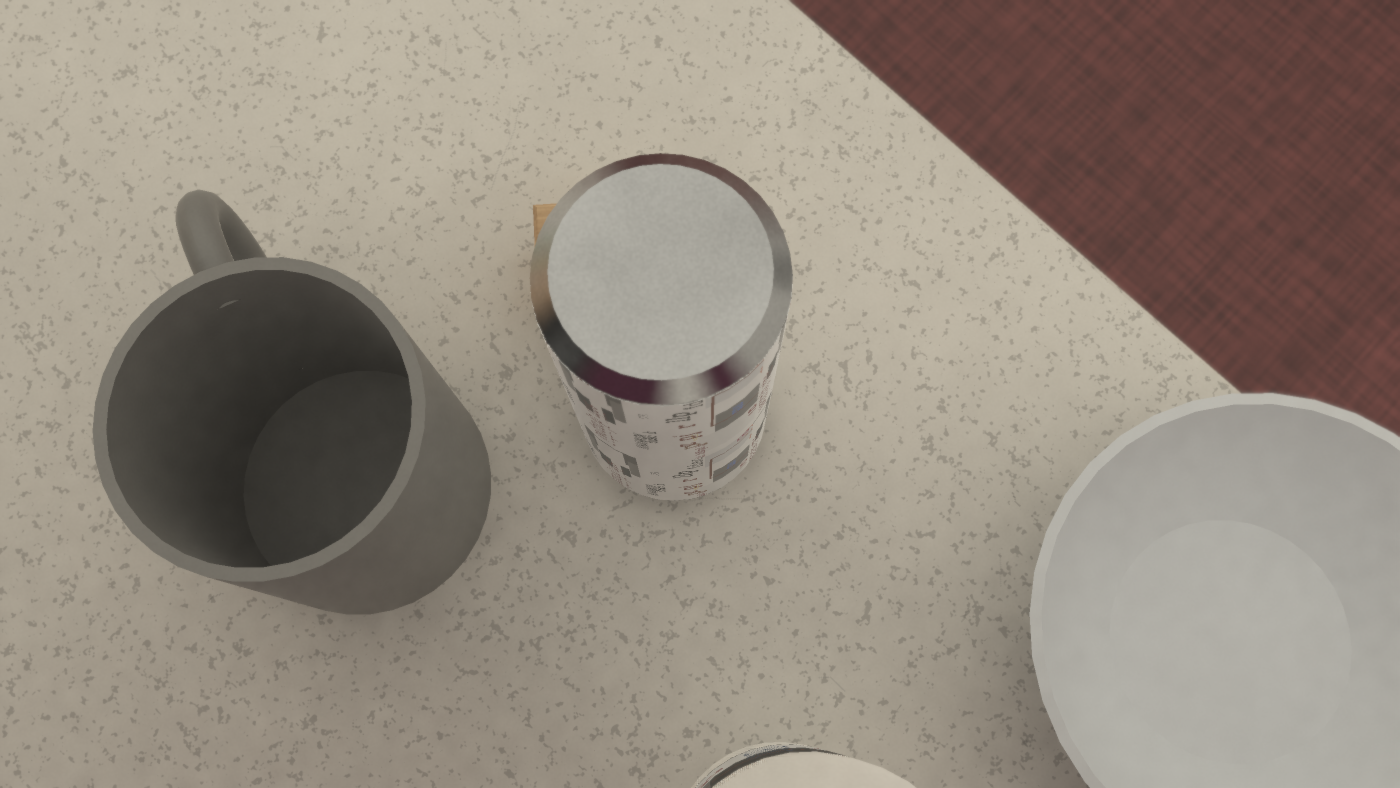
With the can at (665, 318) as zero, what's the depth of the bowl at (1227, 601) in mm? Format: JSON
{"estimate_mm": 116}
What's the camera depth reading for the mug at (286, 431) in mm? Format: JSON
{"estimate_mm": 405}
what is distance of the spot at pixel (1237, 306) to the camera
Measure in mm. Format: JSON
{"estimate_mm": 1123}
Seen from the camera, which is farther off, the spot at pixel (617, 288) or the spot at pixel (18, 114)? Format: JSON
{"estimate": "spot at pixel (18, 114)"}
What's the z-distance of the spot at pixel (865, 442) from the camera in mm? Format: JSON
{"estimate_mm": 408}
